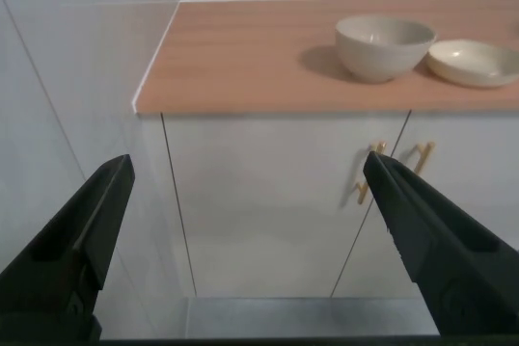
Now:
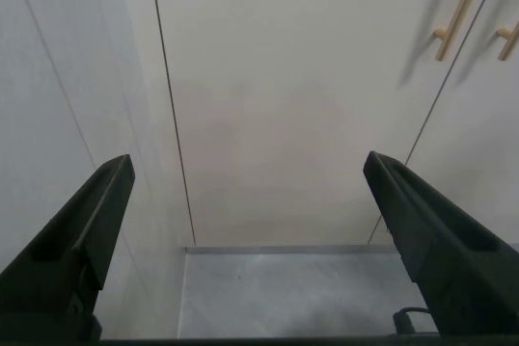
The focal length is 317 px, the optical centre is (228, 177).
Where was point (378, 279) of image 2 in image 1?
[343, 321]
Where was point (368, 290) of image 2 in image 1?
[335, 331]
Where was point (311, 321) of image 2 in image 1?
out of view
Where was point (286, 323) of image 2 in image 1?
out of view
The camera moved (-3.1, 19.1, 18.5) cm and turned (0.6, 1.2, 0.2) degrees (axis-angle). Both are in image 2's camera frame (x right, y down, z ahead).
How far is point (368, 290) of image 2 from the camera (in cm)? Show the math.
Same point in image 1: (335, 331)
Lens distortion: small
Corrected for the turn = (335, 331) rotated by (-0.6, -1.2, -0.2) degrees = (329, 334)
Parallax in y = 334 − 290 = 44 px
Pixels from centre = 334 − 177 = 157 px
Depth = (focal length × move down − pixels from centre × move ahead) ÷ parallax = (317 × 19.1 − 157 × 18.5) ÷ 44 = (6054.7 − 2904.5) ÷ 44 = 3150.2 ÷ 44 = 71.6 cm
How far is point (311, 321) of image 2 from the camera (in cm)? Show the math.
Same point in image 1: out of view, so can't triangulate
Depth ≈ 66.5 cm
